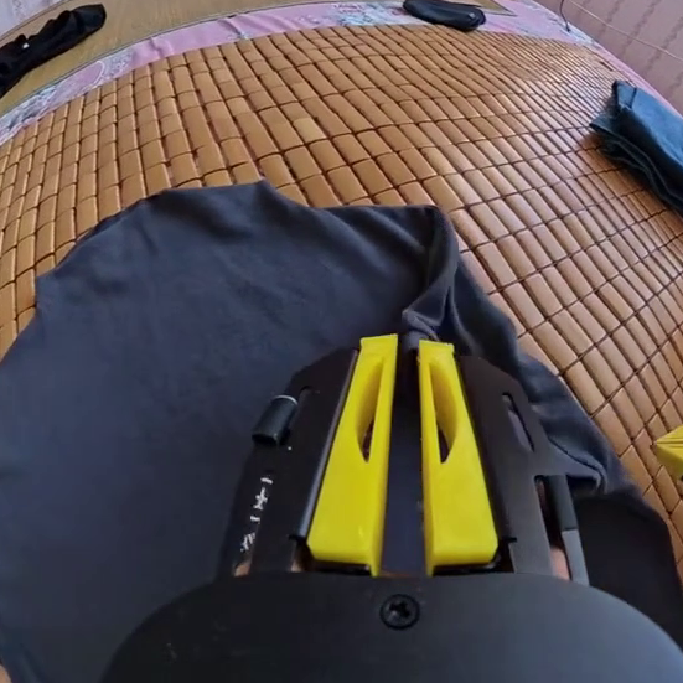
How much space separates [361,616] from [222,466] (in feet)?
0.59

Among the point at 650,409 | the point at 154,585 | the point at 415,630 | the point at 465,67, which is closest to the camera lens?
the point at 415,630

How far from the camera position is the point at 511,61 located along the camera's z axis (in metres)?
0.45

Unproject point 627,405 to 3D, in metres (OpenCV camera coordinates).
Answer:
(0.241, 0.057, 0.228)

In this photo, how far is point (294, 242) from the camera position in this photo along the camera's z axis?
0.27 metres

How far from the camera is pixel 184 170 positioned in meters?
0.30

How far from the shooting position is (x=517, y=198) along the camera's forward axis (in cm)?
30.8

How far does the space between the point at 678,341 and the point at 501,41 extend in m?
0.65

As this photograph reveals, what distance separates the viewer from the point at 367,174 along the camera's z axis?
30.4 centimetres

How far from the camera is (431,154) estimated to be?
12.65 inches

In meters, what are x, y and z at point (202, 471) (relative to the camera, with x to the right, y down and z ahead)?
(-0.089, 0.080, 0.205)

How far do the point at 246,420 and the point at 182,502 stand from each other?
0.07m

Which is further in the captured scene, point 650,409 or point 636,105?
point 636,105

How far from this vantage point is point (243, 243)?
264mm

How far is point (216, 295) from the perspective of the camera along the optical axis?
0.25 m

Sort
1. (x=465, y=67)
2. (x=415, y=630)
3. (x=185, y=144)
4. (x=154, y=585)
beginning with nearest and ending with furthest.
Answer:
(x=415, y=630), (x=154, y=585), (x=185, y=144), (x=465, y=67)

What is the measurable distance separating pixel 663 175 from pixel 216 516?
2.079 feet

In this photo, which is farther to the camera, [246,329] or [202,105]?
[202,105]

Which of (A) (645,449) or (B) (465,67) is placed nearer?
(A) (645,449)

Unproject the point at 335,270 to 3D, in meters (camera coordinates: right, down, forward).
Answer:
(-0.005, -0.052, 0.258)

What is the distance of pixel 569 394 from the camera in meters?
0.22

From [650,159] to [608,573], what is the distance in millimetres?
510

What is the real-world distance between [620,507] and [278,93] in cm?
53.2
